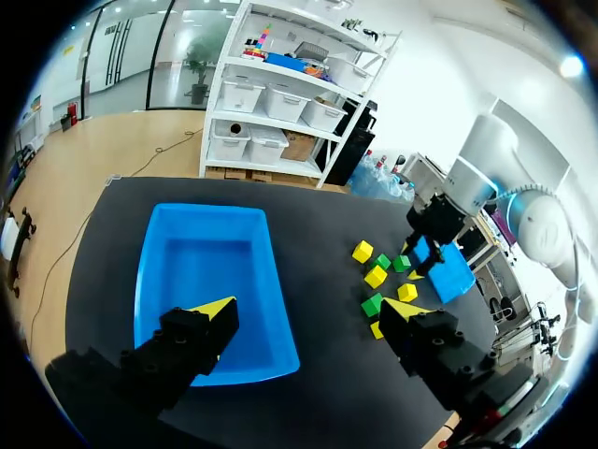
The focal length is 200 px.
If I'm looking through this camera, how far away is point (339, 150)?
Answer: Its depth is about 1.65 meters.
Quick one: depth of point (283, 182)?
Answer: Roughly 1.77 meters.
How far into the scene is point (222, 106), counting from the camera?
Answer: The camera is 1.10 meters from point (222, 106).
